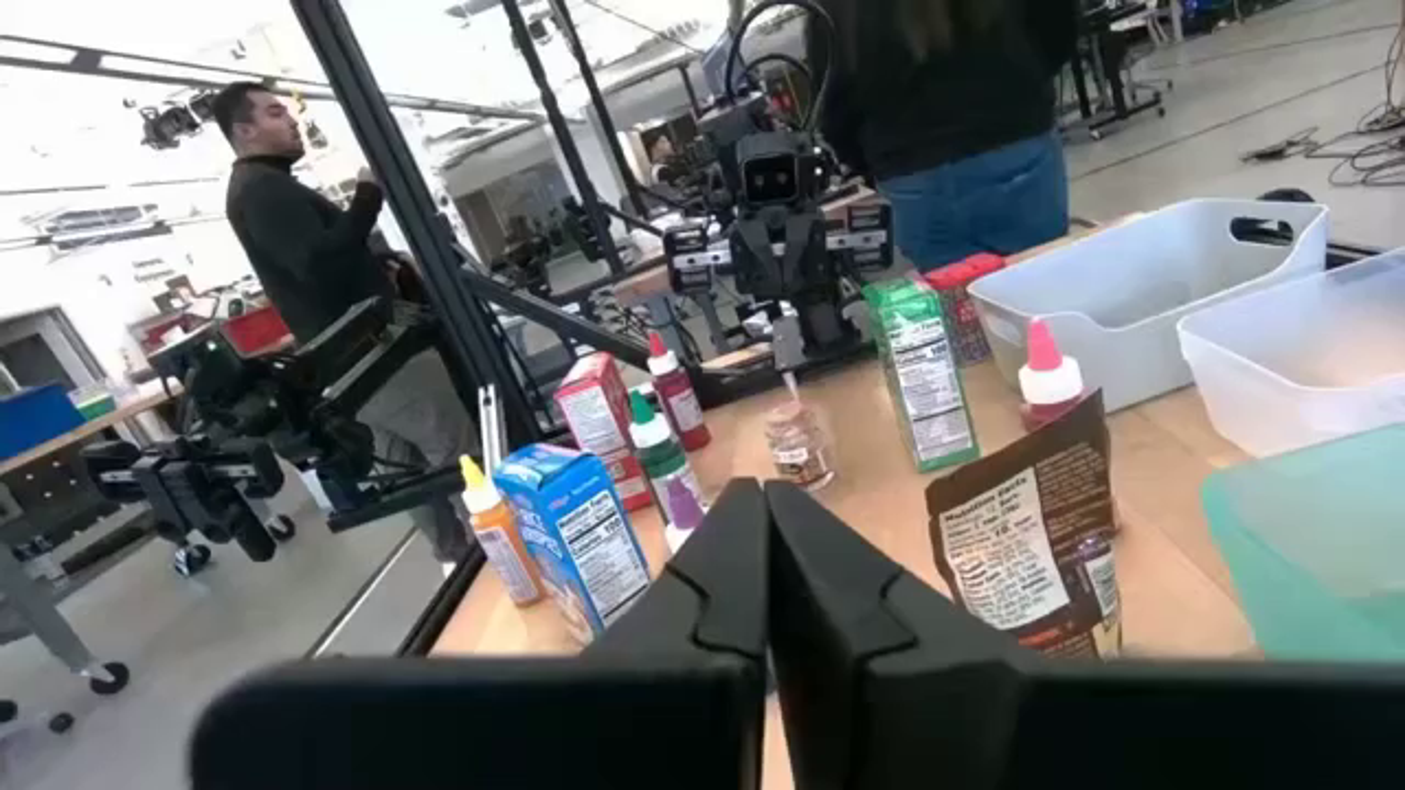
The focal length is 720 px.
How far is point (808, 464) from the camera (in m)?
0.52
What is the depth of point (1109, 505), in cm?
27.3
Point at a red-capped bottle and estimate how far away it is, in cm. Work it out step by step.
Location: (681, 404)
Opposite edges: (650, 332), (698, 447)
Span in pixels = √((698 - 650)² + (447 - 332)²) = 125 px
Actual span ≈ 12.0 cm
Distance = focal length · actual span / span in pixels = 720 · 12.0 / 125 = 69.1 cm
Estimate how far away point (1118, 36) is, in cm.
586.8
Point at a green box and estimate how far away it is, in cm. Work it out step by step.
Location: (905, 306)
Opposite edges: (887, 381), (953, 364)
Span in pixels = √((953 - 887)² + (381 - 364)²) = 68 px
Actual span ≈ 4.4 cm
Distance = focal length · actual span / span in pixels = 720 · 4.4 / 68 = 46.6 cm
